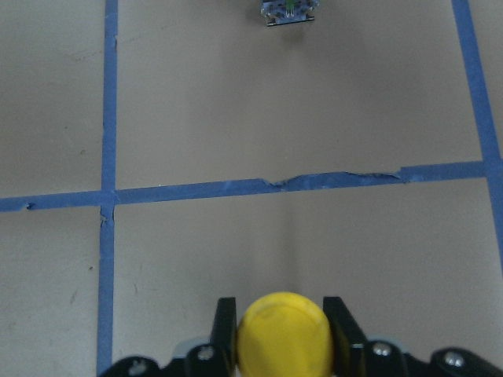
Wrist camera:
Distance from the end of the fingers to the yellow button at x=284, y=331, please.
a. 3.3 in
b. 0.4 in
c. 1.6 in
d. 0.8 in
d
